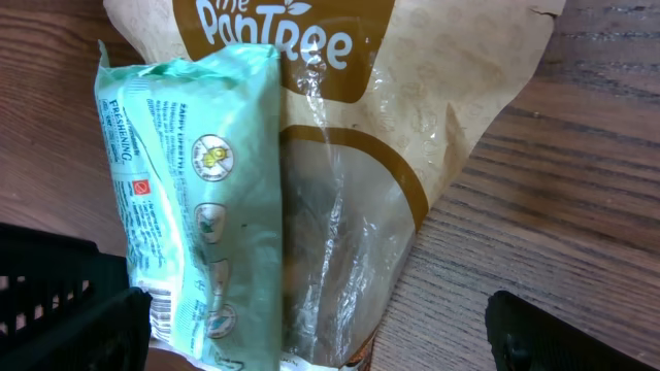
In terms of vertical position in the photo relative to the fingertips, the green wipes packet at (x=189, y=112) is further up.
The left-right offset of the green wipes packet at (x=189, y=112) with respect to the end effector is 4 cm to the left.
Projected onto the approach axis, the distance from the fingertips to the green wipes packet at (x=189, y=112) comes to 3 cm.
